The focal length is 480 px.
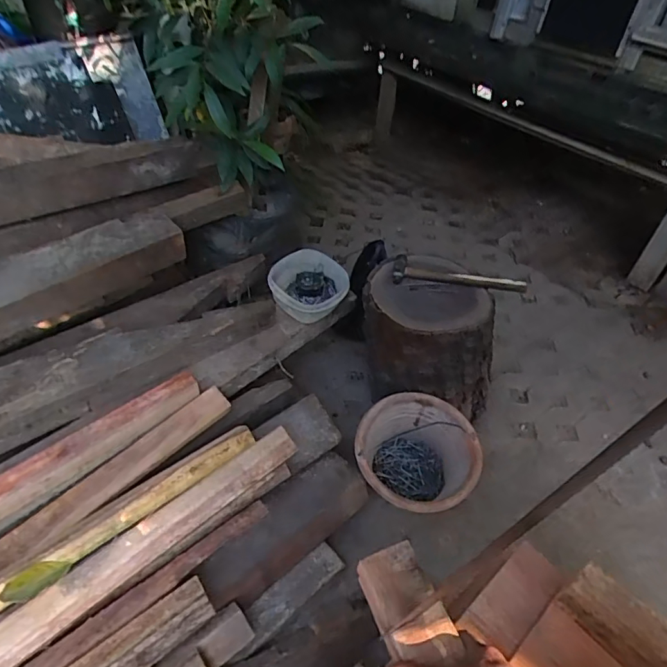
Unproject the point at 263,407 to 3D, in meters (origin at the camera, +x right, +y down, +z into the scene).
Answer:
(-0.153, 0.162, 1.063)

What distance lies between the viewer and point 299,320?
1095 millimetres

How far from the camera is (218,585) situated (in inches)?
32.21

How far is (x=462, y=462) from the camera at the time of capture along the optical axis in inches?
43.24

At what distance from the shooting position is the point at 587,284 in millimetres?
1666

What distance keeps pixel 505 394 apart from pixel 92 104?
1.57 meters

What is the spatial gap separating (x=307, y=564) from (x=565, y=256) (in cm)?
148.0

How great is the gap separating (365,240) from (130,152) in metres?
0.94

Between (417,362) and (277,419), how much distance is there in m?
0.31

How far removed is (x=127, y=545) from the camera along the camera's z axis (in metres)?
0.73

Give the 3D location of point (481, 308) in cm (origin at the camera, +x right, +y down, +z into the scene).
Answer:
(31.3, -5.4, 102.2)

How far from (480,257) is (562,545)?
111.5 centimetres

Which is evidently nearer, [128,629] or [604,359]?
[128,629]

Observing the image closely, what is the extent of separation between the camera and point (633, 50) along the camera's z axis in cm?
140.3

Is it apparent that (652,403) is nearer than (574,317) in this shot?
Yes

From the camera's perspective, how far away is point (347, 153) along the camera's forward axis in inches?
91.60

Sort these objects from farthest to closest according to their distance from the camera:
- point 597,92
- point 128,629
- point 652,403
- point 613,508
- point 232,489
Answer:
1. point 597,92
2. point 652,403
3. point 613,508
4. point 232,489
5. point 128,629

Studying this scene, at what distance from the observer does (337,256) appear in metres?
1.66

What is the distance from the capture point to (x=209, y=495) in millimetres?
800

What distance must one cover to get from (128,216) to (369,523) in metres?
0.88

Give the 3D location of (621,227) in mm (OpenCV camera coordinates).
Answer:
(1108, -407, 1862)

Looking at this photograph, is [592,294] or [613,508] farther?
[592,294]

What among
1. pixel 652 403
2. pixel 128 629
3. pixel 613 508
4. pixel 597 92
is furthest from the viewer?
pixel 597 92
